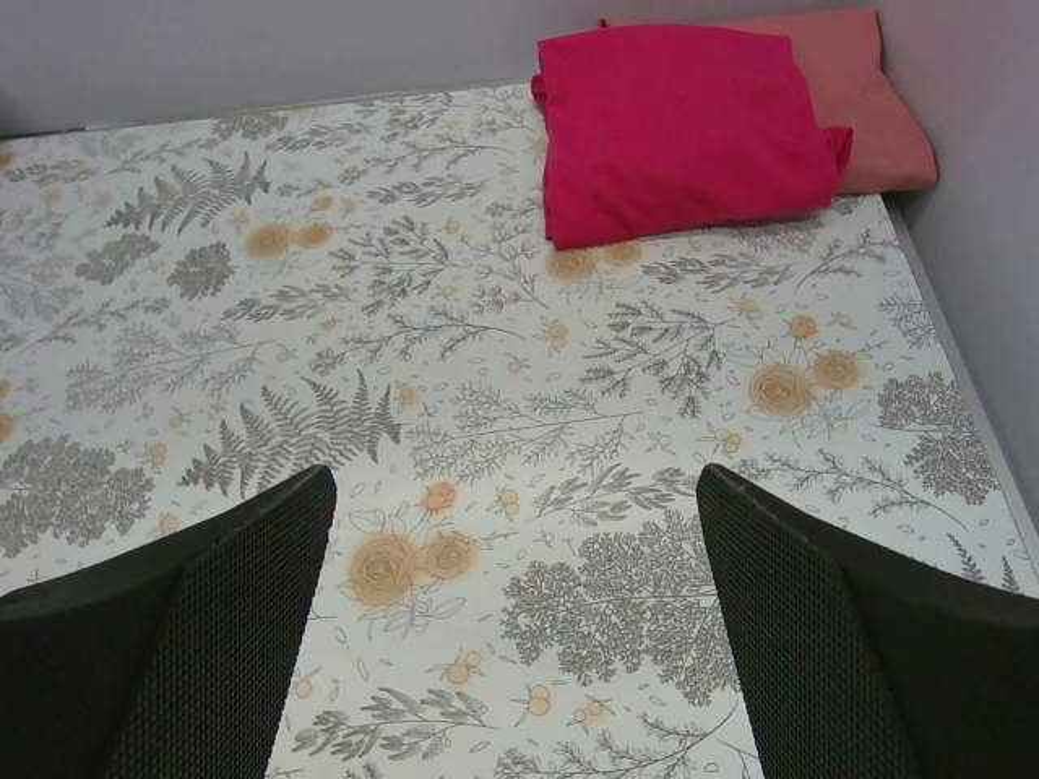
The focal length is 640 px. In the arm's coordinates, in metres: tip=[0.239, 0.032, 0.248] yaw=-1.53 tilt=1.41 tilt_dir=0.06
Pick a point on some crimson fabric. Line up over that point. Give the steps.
Crimson fabric: pixel (684, 129)
Spot straight below the gripper: (570, 651)
Error right in the picture ~ 0.104 m
Error up in the picture ~ 0.358 m
Picture right, in the arm's axes = (cos(yaw), sin(yaw)) = (cos(-1.53), sin(-1.53)) = (0.041, -0.999)
Picture up, in the arm's axes = (-sin(yaw), cos(yaw)) = (0.999, 0.041)
Move = error right * picture right + error up * picture up = 0.104 * (0.041, -0.999) + 0.358 * (0.999, 0.041) = (0.362, -0.089) m
New position = tip + move = (0.239, 0.032) + (0.362, -0.089) = (0.601, -0.057) m
Distance to move = sqrt(0.362**2 + (-0.089)**2) = 0.373 m
Lined up before moving (within 0.02 m)? 0.373 >= 0.02, so no
